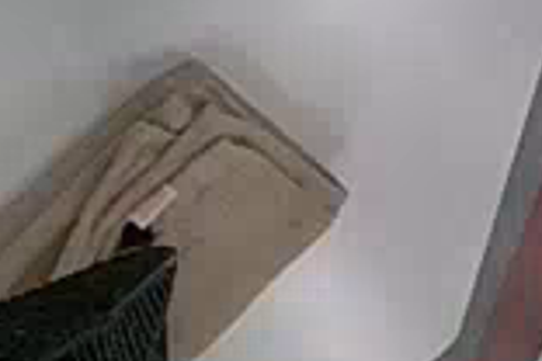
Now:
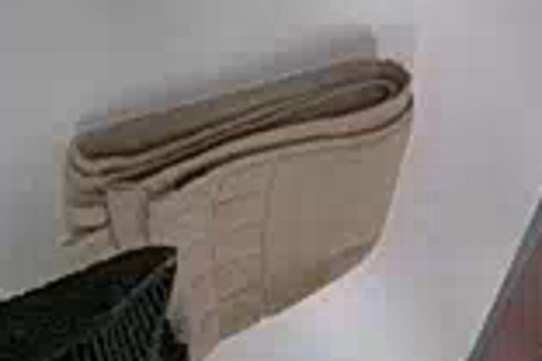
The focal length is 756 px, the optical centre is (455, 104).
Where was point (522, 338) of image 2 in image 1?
[517, 332]
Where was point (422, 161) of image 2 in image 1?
[382, 131]
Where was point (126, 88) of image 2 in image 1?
[73, 63]
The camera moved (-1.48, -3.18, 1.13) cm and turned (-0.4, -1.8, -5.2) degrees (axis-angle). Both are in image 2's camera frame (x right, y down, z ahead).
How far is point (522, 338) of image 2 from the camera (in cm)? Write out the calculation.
In image 1: (517, 332)
Lens distortion: small
Corrected for the turn = (517, 332) rotated by (0.4, 1.8, 5.2) degrees = (520, 333)
Shift in y = 333 - 338 = -5 px, too small to triangulate
Depth by eye ~ 444.0 cm
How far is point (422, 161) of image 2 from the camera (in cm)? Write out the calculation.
In image 1: (382, 131)
Lens distortion: small
Corrected for the turn = (382, 131) rotated by (0.4, 1.8, 5.2) degrees = (404, 120)
Shift in y = 120 - 161 = -41 px
Pixels from centre = 120 - 104 = 16 px
Depth = (focal length * move down - pixels from centre * move ahead) / shift = (756 * (-3.18) - 16 * 1.13) / (-41) = (-2404.08 - 18.08) / (-41) = -2422.16 / (-41) = 59.1 cm
